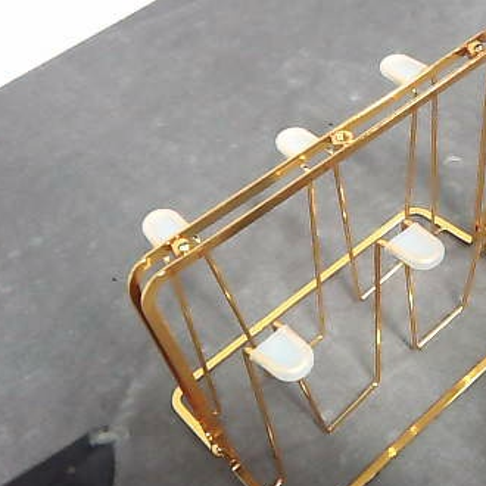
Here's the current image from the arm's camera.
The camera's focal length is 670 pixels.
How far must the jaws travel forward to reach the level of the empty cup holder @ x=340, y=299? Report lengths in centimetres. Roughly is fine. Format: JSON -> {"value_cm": 32}
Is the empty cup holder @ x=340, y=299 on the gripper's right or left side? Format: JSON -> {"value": "right"}
